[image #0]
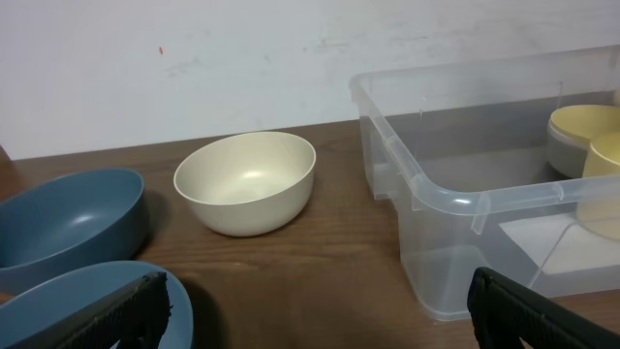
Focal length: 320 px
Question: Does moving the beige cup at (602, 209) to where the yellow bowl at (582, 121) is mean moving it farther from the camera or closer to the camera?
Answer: Farther.

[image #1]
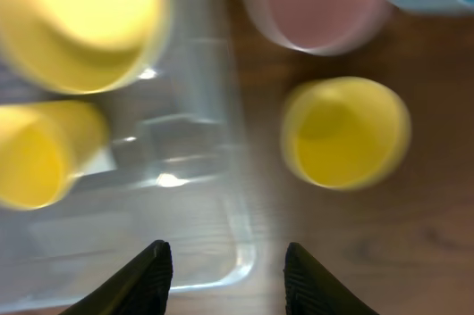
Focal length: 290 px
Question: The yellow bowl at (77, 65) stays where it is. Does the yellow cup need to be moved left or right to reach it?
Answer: Left.

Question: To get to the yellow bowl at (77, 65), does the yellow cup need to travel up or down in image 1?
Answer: Up.

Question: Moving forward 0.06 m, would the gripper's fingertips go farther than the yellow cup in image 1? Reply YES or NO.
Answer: NO.

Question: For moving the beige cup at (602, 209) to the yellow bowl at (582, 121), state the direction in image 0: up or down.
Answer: Up.

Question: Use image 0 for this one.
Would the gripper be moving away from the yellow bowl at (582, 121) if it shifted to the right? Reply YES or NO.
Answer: NO.

